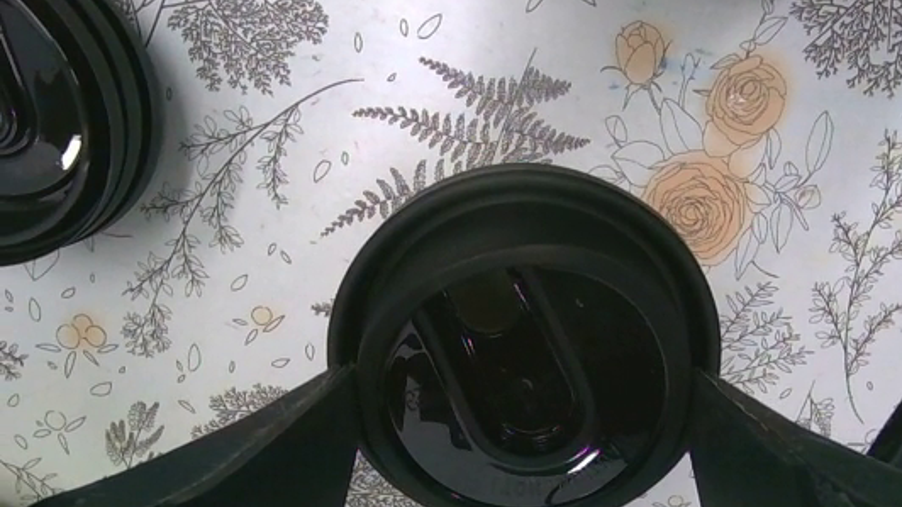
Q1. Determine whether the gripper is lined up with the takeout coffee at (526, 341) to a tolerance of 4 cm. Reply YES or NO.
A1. YES

